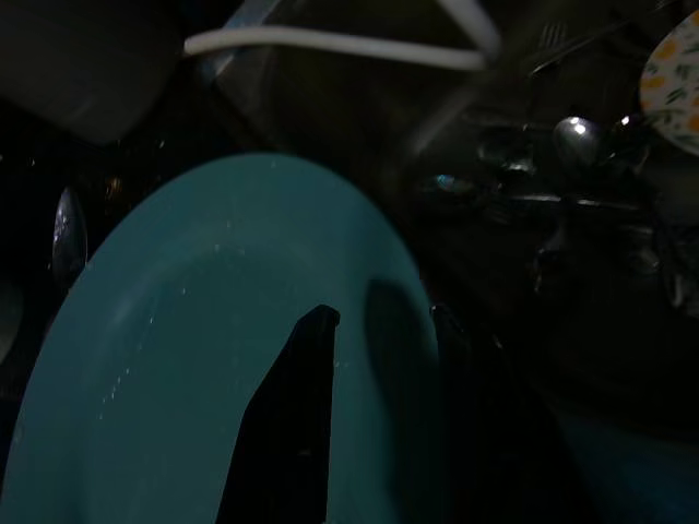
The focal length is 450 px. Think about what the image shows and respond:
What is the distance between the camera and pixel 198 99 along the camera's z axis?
0.304 meters

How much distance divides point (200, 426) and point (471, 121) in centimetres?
37.2

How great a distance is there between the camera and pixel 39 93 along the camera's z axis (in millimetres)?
274

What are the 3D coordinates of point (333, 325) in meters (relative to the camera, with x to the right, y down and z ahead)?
(-0.004, 0.016, 0.100)

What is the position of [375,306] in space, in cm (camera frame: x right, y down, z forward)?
(0.7, 1.4, 12.7)

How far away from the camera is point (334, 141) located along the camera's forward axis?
35.2 cm

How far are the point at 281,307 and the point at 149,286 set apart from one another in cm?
8.6

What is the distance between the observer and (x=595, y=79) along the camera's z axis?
386 mm

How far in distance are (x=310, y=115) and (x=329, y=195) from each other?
203 mm

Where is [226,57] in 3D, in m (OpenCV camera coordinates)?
(-0.090, -0.145, 0.323)

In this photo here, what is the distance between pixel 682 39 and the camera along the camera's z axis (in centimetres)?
35.0

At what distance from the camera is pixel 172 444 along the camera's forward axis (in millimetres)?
172

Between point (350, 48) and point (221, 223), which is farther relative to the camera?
point (350, 48)

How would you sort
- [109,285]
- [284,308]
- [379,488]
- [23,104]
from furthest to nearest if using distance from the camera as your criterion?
[23,104], [109,285], [284,308], [379,488]

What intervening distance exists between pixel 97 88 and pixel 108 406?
0.661 feet

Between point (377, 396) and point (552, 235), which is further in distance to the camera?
point (552, 235)

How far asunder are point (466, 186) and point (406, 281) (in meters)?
0.308

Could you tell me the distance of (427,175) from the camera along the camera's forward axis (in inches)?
16.75

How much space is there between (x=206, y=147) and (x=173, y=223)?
0.085 metres

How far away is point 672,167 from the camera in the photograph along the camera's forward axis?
31.9cm

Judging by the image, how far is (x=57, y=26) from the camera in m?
0.253

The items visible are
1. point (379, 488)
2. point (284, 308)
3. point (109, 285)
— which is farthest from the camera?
point (109, 285)

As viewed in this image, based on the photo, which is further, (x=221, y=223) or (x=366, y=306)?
(x=221, y=223)
